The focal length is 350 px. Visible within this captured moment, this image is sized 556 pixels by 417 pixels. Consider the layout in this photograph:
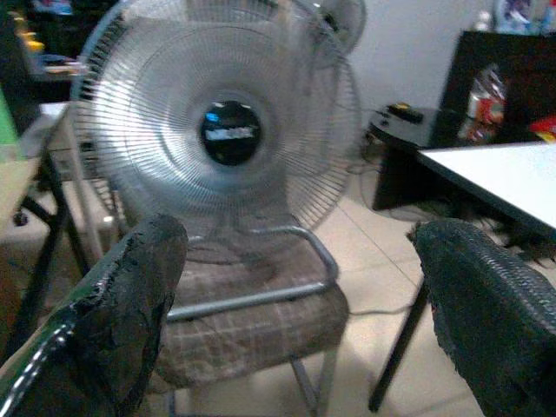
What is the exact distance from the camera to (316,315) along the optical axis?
654 mm

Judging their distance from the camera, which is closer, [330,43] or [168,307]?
[168,307]

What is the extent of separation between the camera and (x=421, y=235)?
0.10 meters

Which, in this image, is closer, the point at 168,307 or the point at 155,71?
the point at 168,307

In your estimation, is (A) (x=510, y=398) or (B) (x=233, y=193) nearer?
(A) (x=510, y=398)

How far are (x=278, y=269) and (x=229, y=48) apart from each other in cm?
42.1

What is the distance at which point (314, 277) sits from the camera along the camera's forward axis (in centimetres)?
69.9

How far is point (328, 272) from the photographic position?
2.323 ft

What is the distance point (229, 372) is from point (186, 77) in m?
0.50

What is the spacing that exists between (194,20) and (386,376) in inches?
31.69

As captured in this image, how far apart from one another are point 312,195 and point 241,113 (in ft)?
0.64

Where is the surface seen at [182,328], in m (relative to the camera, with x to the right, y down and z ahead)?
(-0.165, 0.213, 0.603)

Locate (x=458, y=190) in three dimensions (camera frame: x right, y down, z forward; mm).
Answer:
(264, -21, 513)

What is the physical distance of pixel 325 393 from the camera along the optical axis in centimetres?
78.5

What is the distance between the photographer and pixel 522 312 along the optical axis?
0.201 feet

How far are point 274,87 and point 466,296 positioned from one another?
0.48 m

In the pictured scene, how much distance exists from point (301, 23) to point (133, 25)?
231mm

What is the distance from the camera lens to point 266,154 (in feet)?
1.81

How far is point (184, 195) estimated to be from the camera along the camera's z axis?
1.762ft

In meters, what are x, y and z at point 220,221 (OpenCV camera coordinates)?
(-0.097, 0.027, 0.588)

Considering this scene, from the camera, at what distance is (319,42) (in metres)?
0.52

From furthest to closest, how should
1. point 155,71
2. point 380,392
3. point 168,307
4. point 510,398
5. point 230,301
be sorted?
point 380,392 → point 230,301 → point 155,71 → point 168,307 → point 510,398

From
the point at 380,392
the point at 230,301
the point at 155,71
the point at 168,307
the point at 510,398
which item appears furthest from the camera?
the point at 380,392
